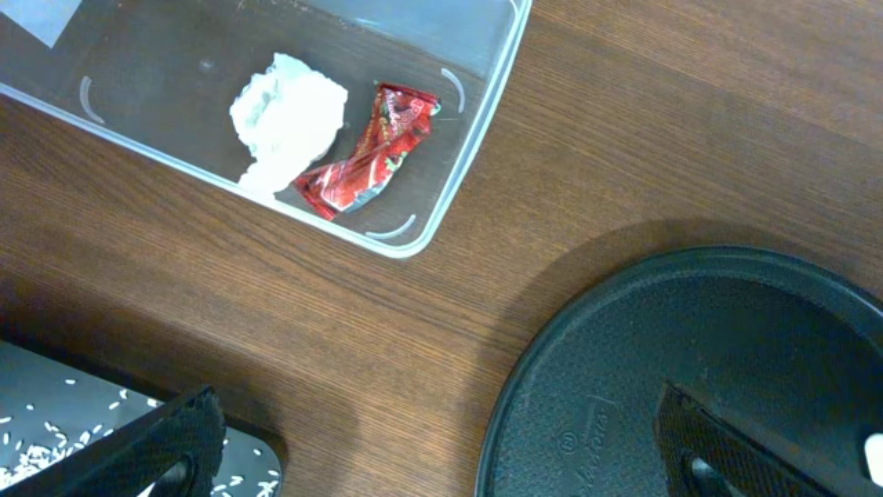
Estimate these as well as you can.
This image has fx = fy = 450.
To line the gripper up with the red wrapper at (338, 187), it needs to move 7 centimetres to the left.
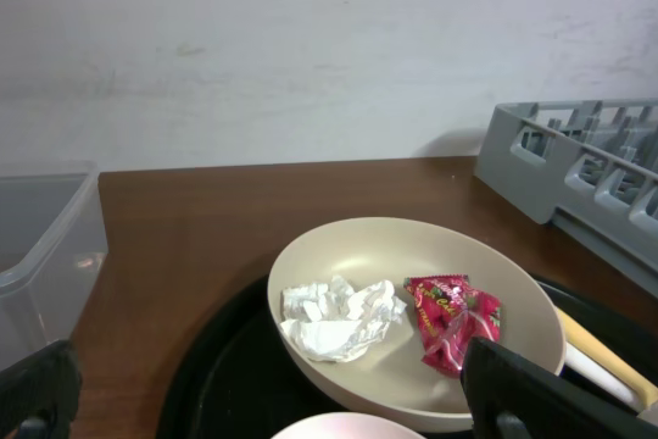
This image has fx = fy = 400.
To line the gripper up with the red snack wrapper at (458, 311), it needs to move 14 centimetres to the right.
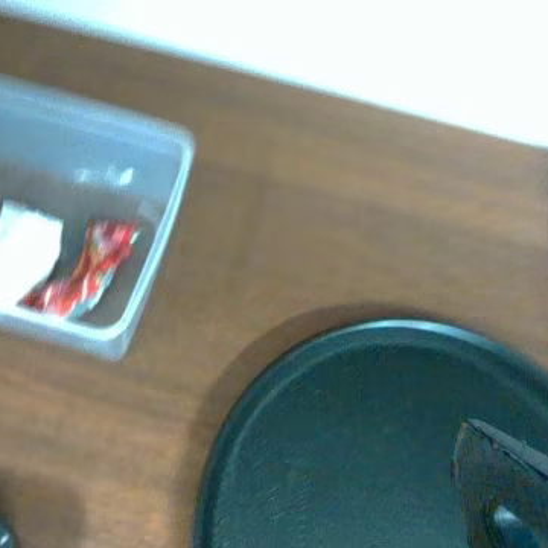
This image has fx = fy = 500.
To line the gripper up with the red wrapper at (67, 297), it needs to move 12 centimetres to the left.
